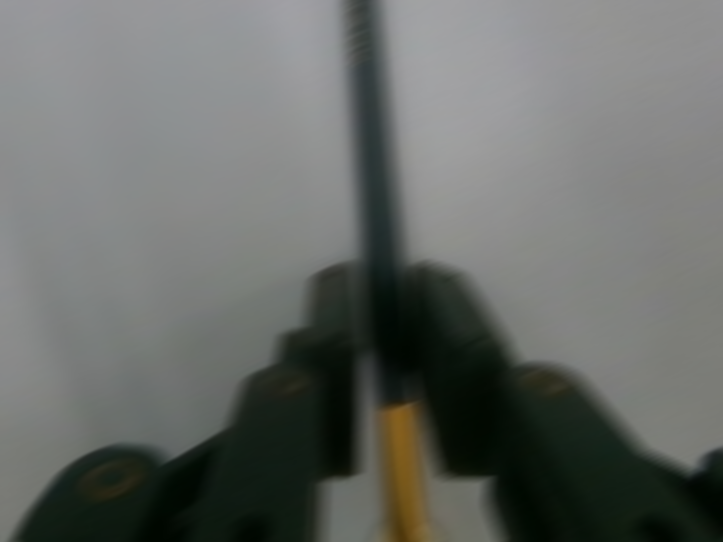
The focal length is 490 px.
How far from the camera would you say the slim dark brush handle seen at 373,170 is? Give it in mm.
104 millimeters.
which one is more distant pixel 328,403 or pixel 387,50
Pixel 387,50.
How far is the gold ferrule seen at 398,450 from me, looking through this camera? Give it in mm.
95 millimeters.
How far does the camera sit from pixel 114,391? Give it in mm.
111 millimeters.
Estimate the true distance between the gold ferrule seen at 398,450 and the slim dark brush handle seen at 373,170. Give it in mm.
57 millimeters.
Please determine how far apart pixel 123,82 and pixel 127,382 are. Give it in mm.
67 millimeters.
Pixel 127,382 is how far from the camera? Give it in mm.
111 millimeters.
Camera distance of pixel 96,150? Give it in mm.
104 millimeters.
